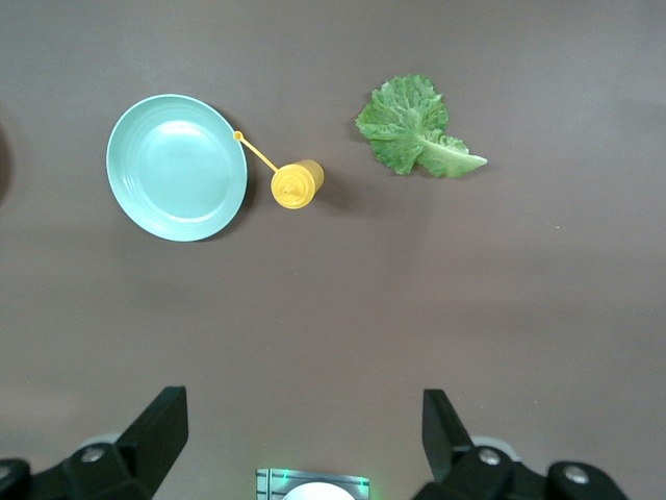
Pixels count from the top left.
Q: From the camera's view, to catch the yellow mustard bottle at (296,183) before it topples sideways into the ruffled green lettuce leaf, put the support on its left or right side?
A: Right
Q: Numbering the items starting from the image's right edge, which gets number 1, the yellow mustard bottle at (296,183) or the ruffled green lettuce leaf?
A: The ruffled green lettuce leaf
Q: To move the mint green plate at (177,168) farther from the middle of the picture, which way would it have to go, left or right?
A: Left
